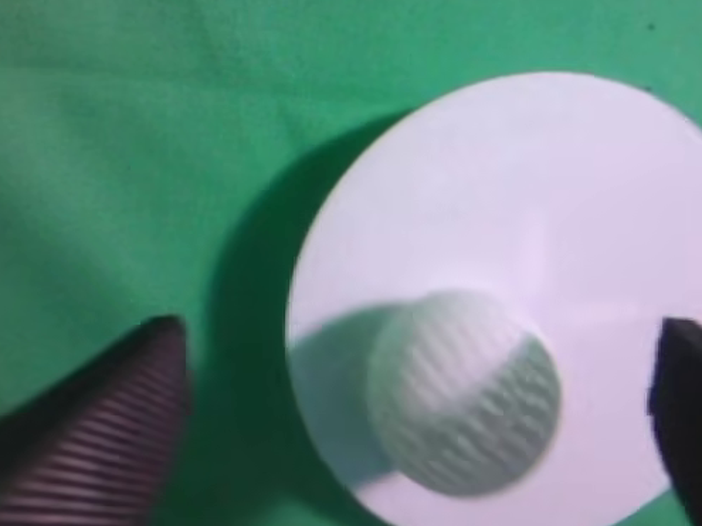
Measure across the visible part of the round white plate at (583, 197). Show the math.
True size ≈ 12.0 cm
Opposite edges: (386, 520), (652, 97)
Size in the image = √((652 − 386)² + (520 − 97)²) = 500 px
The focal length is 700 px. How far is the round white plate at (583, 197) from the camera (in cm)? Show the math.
Depth = focal length × true size / size in the image = 700 × 12.0 / 500 = 16.8 cm
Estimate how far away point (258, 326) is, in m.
0.178
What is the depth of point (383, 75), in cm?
17.6
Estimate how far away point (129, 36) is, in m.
0.174
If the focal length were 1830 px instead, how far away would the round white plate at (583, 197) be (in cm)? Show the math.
Depth = focal length × true size / size in the image = 1830 × 12.0 / 500 = 43.9 cm
